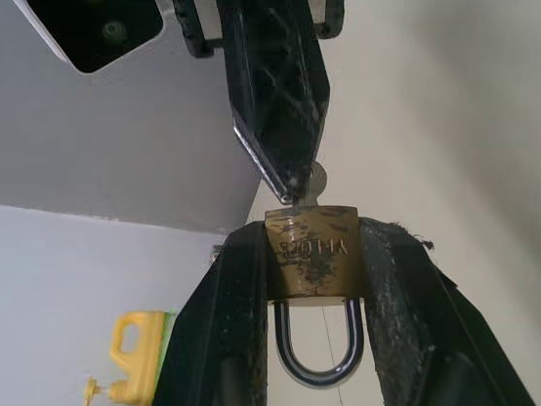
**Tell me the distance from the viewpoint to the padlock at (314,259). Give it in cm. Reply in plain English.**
Estimated at 8.5 cm.

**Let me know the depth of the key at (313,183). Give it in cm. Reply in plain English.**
Estimated at 10.3 cm.

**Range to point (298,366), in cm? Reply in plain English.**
It's 9.1 cm away.

